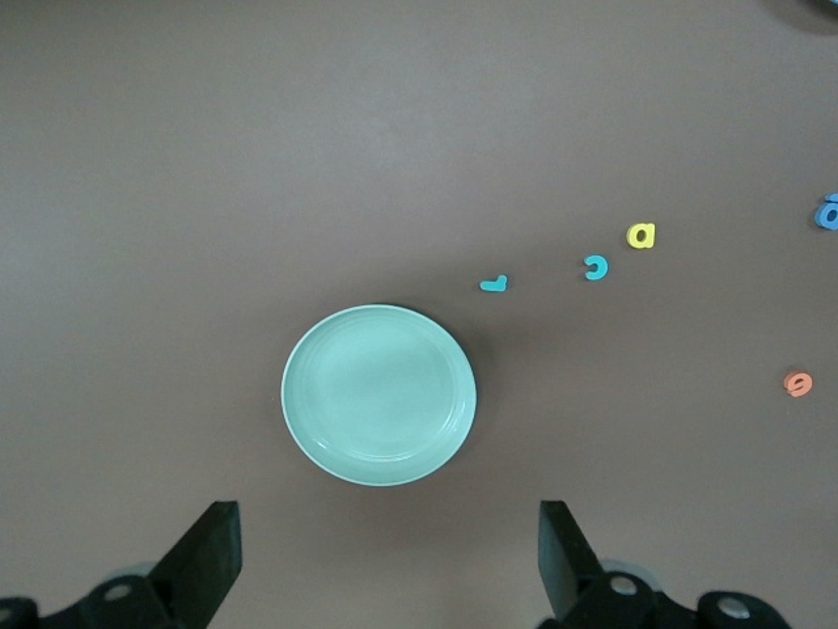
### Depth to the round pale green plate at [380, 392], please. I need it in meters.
approx. 0.538 meters

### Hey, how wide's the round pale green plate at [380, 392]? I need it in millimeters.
approx. 196 millimeters

